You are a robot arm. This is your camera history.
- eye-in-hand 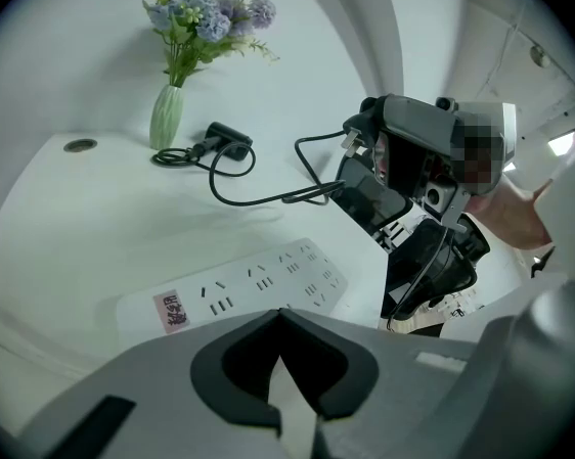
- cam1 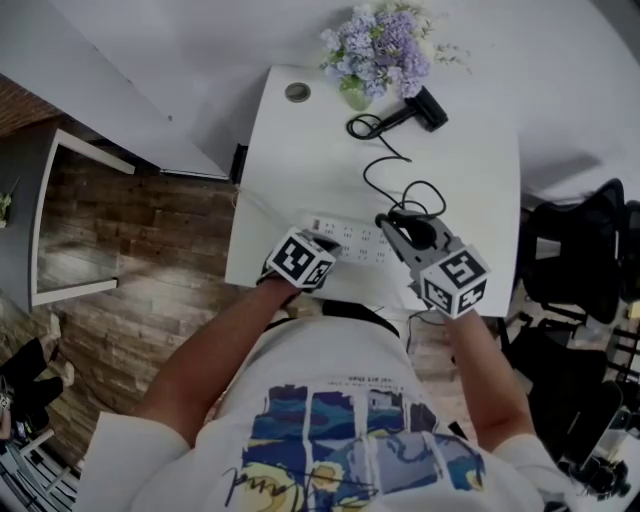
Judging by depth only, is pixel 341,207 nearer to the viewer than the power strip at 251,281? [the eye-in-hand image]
no
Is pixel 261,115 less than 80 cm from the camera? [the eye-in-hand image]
yes
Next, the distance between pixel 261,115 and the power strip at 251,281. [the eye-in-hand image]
56.0 cm
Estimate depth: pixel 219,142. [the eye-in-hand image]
34.9 cm
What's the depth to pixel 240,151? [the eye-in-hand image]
38.2 cm
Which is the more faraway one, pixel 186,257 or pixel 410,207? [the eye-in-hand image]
pixel 410,207
